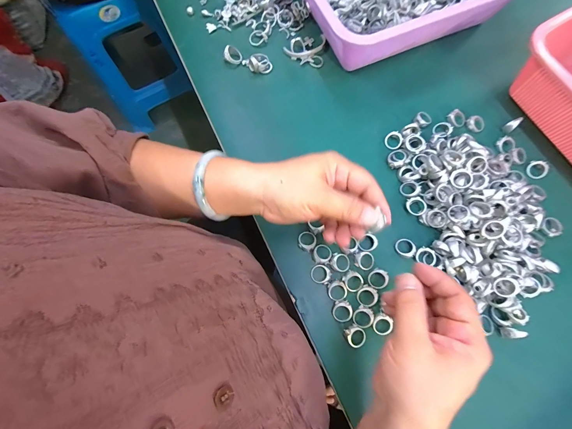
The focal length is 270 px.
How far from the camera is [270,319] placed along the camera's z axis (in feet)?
0.748

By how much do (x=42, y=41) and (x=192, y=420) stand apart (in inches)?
67.48

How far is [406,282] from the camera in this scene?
212mm

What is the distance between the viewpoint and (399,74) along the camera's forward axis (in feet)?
1.254

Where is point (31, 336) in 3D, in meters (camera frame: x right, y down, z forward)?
(-0.114, 0.054, 0.118)

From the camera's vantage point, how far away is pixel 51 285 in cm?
13.0

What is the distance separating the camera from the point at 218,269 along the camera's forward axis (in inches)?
8.03

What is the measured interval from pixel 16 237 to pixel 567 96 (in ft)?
1.726

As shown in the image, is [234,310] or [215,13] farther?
[215,13]

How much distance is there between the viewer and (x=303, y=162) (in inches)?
8.99

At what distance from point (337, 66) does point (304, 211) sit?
0.890 ft

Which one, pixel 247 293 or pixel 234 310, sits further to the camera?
pixel 247 293

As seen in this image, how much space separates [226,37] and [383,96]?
24.7cm

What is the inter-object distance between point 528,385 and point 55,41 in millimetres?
1835

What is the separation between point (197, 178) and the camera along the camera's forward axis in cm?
24.2

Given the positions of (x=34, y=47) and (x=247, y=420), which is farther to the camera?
(x=34, y=47)

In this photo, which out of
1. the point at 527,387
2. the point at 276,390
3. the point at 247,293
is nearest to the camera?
the point at 276,390

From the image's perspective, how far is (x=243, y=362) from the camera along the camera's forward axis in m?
0.178

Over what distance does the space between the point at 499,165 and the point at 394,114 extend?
14.3 centimetres

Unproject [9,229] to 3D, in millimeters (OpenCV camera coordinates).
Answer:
(-137, 8, 132)

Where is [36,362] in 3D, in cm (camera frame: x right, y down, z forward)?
(-10.9, 6.5, 11.6)

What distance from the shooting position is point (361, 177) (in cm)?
22.8

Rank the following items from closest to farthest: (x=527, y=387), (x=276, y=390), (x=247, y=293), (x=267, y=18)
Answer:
(x=276, y=390) < (x=247, y=293) < (x=527, y=387) < (x=267, y=18)
